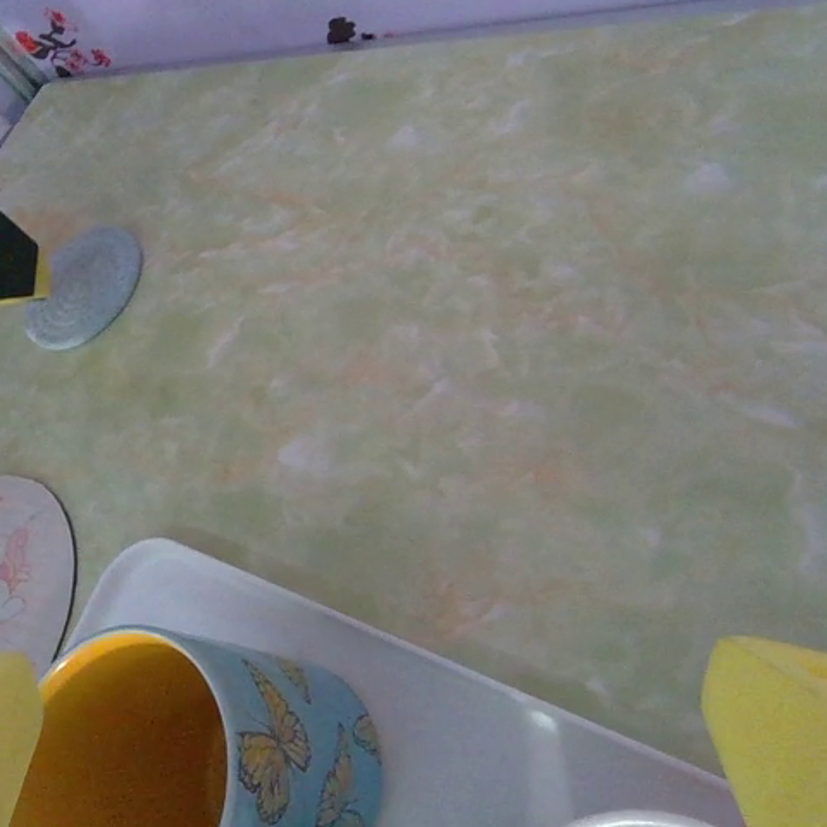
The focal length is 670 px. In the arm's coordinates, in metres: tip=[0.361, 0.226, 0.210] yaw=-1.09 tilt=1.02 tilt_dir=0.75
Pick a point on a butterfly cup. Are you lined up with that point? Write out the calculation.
Butterfly cup: at (171, 727)
Going straight down, the gripper lands at: (578, 752)
Offset right in the image ≈ -0.151 m
Offset up in the image ≈ 0.013 m
Image right, in the arm's axes = (cos(yaw), sin(yaw)) = (cos(-1.09), sin(-1.09)) = (0.462, -0.887)
Image up, in the arm's axes = (-sin(yaw), cos(yaw)) = (0.887, 0.462)
Move = offset right × image right + offset up × image up = -0.151 × (0.462, -0.887) + 0.013 × (0.887, 0.462) = (-0.058, 0.140) m
Goal = tip + move = (0.361, 0.226) + (-0.058, 0.140) = (0.303, 0.366) m
Distance to move = √((-0.058)² + 0.140²) = 0.152 m
Lined up (within 0.02 m)? 0.152 ≥ 0.02, so no
